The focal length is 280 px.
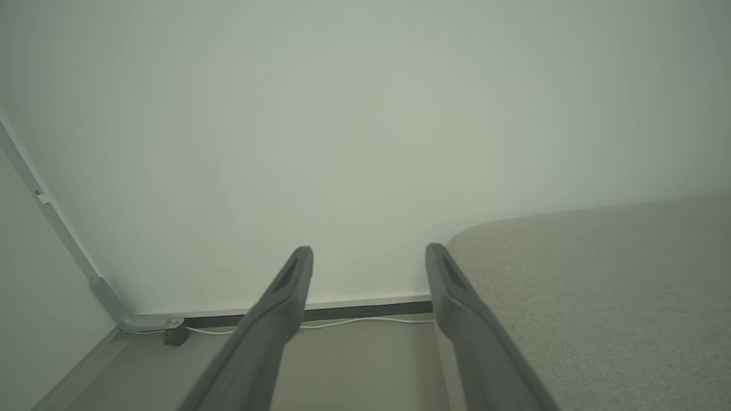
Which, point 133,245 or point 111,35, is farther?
point 133,245

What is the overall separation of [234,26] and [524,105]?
592mm

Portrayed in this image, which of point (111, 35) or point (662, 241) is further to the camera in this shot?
point (111, 35)

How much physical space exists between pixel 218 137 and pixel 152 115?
6.01 inches

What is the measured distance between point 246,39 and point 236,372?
0.658 meters

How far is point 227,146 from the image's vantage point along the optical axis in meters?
0.646

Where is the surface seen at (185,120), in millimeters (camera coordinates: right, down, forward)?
(-403, -237, 624)

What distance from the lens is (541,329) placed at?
0.291 metres

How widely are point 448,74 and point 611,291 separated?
45.8 centimetres

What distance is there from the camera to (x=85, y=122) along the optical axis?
0.636 meters

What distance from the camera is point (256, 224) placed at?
0.737m

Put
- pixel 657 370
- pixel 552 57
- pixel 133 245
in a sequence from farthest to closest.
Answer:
pixel 133 245, pixel 552 57, pixel 657 370

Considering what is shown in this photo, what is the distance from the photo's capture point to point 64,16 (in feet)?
1.760

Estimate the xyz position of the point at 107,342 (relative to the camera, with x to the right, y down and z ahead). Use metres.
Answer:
(-0.786, 0.354, 0.827)

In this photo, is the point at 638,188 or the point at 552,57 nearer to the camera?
the point at 552,57

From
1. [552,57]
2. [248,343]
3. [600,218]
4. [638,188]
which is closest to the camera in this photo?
[248,343]

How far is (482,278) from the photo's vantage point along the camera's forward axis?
1.294ft

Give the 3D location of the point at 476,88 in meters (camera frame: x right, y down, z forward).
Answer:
(0.218, -0.273, 0.555)

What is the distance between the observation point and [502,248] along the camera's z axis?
0.429 m

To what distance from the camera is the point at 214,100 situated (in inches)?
23.63

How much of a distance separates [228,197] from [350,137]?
34.5 centimetres

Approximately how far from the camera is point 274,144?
0.636m

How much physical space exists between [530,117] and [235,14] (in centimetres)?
61.5
